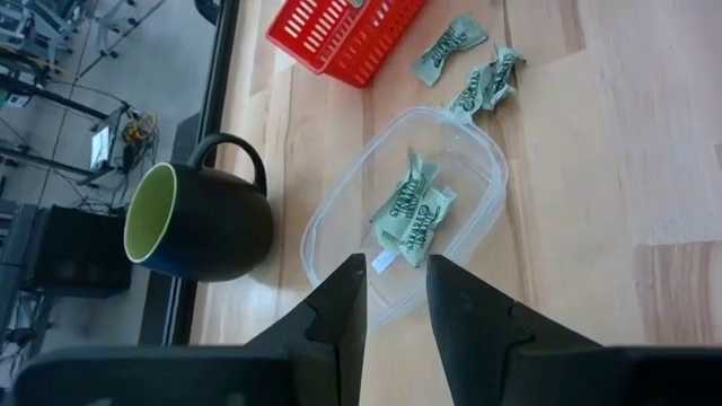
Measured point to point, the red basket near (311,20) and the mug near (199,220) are 227 mm apart.
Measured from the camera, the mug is 285 mm away.
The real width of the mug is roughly 120 mm.
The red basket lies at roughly 365 mm from the camera.
